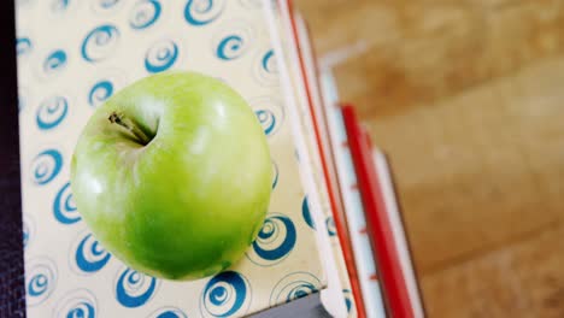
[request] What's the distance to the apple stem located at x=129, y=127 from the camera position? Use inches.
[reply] 11.9
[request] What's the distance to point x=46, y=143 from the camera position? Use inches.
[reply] 15.0
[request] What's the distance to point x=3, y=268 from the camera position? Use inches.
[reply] 15.2
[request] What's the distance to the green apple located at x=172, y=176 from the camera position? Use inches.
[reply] 11.2
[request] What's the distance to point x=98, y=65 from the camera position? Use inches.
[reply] 15.4
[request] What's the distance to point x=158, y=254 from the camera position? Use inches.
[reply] 11.7
